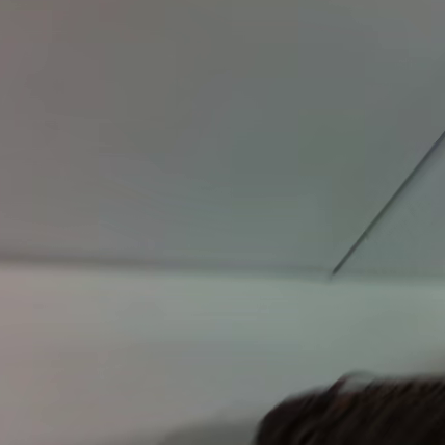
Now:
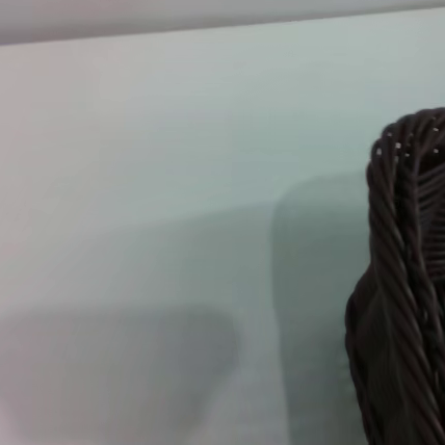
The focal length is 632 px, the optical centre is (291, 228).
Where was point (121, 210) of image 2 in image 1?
[14, 435]
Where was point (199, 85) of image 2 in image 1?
[108, 314]
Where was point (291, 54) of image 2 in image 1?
[194, 295]
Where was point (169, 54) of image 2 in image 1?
[85, 282]
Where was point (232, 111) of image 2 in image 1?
[136, 343]
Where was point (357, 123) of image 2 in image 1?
[246, 366]
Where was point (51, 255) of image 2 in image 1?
out of view
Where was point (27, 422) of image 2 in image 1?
out of view
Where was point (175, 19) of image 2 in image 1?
[96, 251]
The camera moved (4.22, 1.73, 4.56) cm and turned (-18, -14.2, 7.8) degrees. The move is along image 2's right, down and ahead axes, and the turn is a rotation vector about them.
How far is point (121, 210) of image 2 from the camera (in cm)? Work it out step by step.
Same point in image 1: (14, 435)
Lens distortion: small
With the camera's turn undone = (14, 435) rotated by (18, 14.2, -7.8) degrees = (210, 244)
Disparity in x = 210 - 121 = 89 px
Pixels from centre = 210 - 291 = -81 px
Depth = (focal length × move right - pixels from centre × move ahead) / disparity = (632 × 4.22 - (-81) × 4.56) / 89 = (2667.04 - (-369.36)) / 89 = 3036.4 / 89 = 34.1 cm
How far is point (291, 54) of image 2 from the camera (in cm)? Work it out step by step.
Same point in image 1: (194, 295)
Lens distortion: small
With the camera's turn undone = (194, 295) rotated by (18, 14.2, -7.8) degrees = (348, 96)
Disparity in x = 348 - 291 = 57 px
Pixels from centre = 348 - 291 = 57 px
Depth = (focal length × move right - pixels from centre × move ahead) / disparity = (632 × 4.22 - 57 × 4.56) / 57 = (2667.04 - 259.92) / 57 = 2407.12 / 57 = 42.2 cm
